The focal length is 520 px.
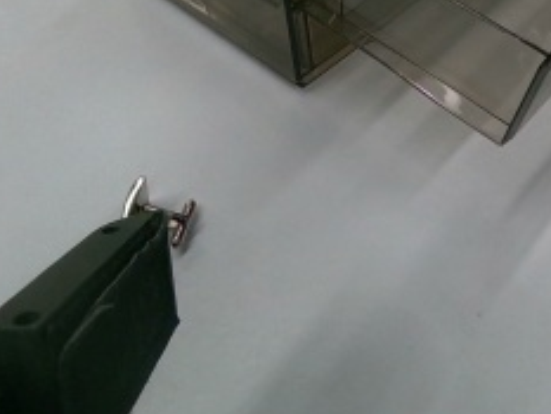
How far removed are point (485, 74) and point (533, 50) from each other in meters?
0.017

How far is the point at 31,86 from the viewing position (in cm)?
21.6

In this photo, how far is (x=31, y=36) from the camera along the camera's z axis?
233 mm

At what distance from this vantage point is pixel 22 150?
199 mm

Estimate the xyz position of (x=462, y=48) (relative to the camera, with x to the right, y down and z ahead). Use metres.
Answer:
(0.049, -0.041, 0.128)

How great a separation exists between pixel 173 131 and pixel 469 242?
11.2 centimetres

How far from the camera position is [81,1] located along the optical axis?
0.793ft

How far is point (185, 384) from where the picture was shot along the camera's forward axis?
145 mm

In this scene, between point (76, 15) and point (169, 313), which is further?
point (76, 15)

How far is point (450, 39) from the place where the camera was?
0.424 ft

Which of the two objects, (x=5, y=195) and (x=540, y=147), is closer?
(x=540, y=147)

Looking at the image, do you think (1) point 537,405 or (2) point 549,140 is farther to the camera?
(2) point 549,140

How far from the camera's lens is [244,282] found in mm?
158

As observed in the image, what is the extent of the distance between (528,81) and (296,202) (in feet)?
0.265

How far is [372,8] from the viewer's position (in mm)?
147

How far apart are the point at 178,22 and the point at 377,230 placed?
0.428 ft

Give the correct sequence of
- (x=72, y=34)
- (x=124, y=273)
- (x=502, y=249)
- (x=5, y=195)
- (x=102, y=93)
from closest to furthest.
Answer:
(x=124, y=273), (x=502, y=249), (x=5, y=195), (x=102, y=93), (x=72, y=34)

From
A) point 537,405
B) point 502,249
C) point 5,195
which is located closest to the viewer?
point 537,405

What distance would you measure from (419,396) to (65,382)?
0.099 meters

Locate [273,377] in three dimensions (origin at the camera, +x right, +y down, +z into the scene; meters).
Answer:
(0.000, 0.047, 0.143)

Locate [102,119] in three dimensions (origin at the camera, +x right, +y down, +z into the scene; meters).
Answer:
(-0.064, -0.033, 0.201)

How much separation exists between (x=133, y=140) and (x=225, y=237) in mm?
56

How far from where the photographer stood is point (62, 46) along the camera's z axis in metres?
0.226
